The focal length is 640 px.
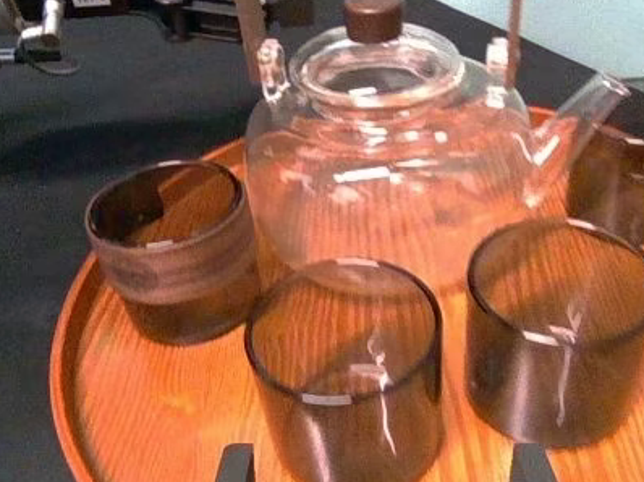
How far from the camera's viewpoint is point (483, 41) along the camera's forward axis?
0.564 m

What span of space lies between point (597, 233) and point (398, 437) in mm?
105

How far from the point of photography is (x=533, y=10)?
1.778 feet

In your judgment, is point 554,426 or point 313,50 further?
point 313,50

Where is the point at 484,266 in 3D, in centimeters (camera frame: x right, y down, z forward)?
(6.1, 0.9, 23.4)

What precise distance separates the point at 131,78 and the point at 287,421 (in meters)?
0.449

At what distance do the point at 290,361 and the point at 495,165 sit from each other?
0.413 feet

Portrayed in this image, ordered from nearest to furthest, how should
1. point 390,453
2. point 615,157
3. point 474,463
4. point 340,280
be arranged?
1. point 390,453
2. point 474,463
3. point 340,280
4. point 615,157

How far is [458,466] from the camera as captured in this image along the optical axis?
0.227 m

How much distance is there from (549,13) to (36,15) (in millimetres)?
389

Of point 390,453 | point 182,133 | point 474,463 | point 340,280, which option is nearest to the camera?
point 390,453

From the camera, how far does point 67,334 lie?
0.293 meters

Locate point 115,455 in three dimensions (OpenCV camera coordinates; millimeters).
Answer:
(-80, 84, 249)

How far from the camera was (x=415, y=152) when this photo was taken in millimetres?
270

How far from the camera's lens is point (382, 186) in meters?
0.272

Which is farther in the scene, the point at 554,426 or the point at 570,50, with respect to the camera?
the point at 570,50

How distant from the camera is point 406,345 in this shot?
0.251 meters

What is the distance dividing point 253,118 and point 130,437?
0.518ft

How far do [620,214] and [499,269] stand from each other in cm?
10.5

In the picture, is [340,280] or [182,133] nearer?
[340,280]

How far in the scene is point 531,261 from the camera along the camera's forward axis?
0.246 meters

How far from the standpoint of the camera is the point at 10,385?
29.5 cm

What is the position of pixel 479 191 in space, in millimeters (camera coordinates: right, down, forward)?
(70, -22, 281)
